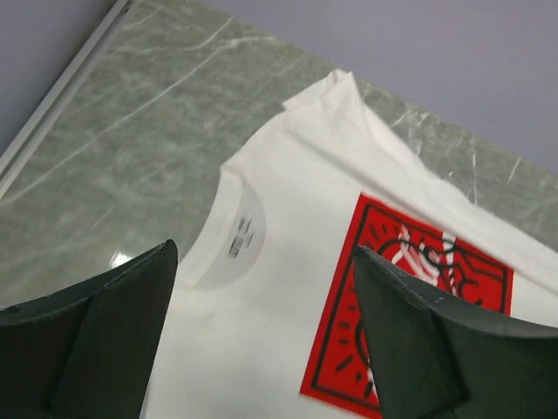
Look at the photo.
(1) Of the point at <421, 282> and the point at <417, 403>, which sits deeper in the scene?
Solution: point at <421, 282>
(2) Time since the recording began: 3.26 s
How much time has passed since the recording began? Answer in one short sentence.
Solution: 3.26 seconds have passed since the recording began.
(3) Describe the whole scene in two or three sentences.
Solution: A white piece of fabric, which looks like a garment, lies on a grey, marble-like surface with pale streaks. It has a red panel with black and white markings on it. Two dark gripper fingers reach in from the bottom of the view.
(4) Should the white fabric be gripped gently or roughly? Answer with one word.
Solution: Gently
(5) I'd like to know the distance between the point at <161, 200> and the spot at pixel <229, 239>. Answer in meters. A rough figure will do. Digits only.
Solution: 0.09
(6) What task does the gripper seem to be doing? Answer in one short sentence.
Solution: It seems to be about to handle or fold a piece of white cloth.
(7) Depth reading at the spot at pixel <229, 239>, in meters? A rough figure will do. Digits only.
Solution: 0.39
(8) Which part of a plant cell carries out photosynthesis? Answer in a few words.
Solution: The chloroplast
